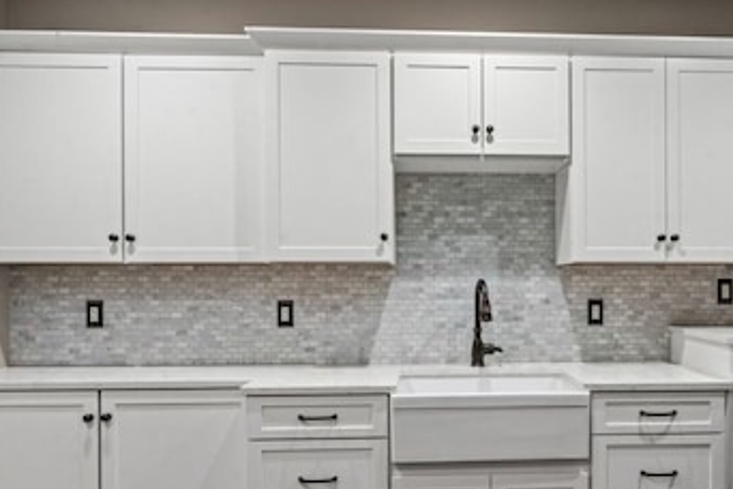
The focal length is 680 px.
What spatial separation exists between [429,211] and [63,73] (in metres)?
1.60

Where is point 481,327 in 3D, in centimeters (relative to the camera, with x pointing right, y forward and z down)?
(53, 304, 38)

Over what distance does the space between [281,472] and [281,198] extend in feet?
3.52

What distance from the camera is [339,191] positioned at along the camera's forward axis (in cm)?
284

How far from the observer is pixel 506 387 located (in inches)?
105

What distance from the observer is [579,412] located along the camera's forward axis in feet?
7.84

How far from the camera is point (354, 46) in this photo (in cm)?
285

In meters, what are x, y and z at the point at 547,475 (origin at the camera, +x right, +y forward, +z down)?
(0.67, 2.40, 0.85)

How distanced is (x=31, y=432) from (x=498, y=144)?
211cm

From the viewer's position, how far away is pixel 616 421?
2.41m

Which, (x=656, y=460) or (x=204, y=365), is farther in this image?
(x=204, y=365)

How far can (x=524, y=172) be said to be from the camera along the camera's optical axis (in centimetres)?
304

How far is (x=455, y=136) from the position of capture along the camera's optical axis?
279 centimetres

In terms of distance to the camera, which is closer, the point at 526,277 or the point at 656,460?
the point at 656,460

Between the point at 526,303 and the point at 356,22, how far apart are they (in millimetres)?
1488

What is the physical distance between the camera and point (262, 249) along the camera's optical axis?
9.50 feet

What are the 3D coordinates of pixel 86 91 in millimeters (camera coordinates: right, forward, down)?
(-1113, 3016, -618)

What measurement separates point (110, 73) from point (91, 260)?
0.77m

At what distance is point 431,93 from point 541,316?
112 centimetres

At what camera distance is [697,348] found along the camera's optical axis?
2.64 metres
